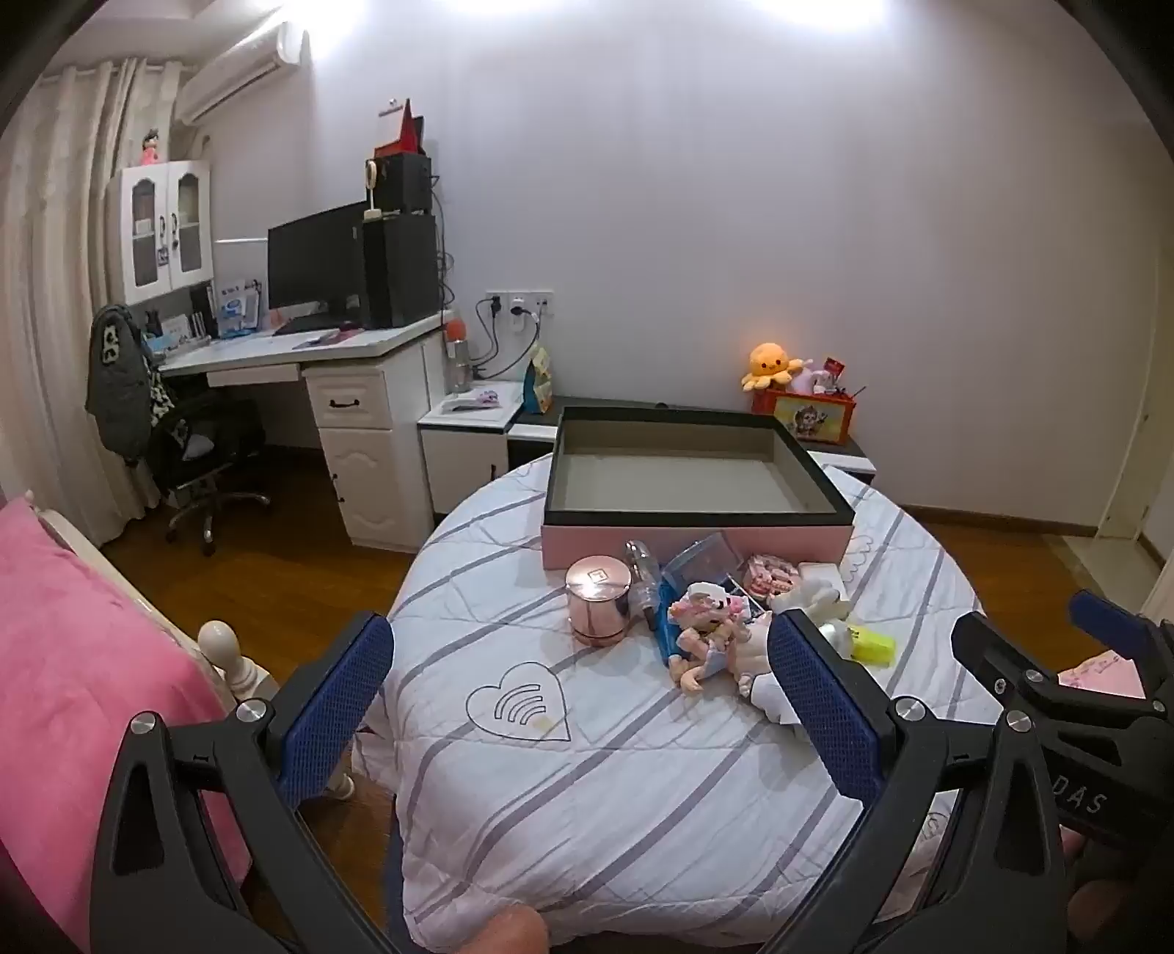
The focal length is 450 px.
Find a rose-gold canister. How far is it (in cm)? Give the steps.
Pixel: (596, 581)
Edges: (598, 556), (598, 646)
Apparent size = 646 - 556 = 90 px
Real size: about 6.6 cm
Distance = focal length * real size / apparent size = 450 * 6.6 / 90 = 33.0 cm
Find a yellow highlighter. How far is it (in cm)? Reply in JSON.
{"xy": [870, 647], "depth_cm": 27.8}
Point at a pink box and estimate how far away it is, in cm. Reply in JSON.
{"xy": [666, 478], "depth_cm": 51.6}
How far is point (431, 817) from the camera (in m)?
0.21
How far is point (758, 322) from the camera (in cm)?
141.7
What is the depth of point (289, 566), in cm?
137.2
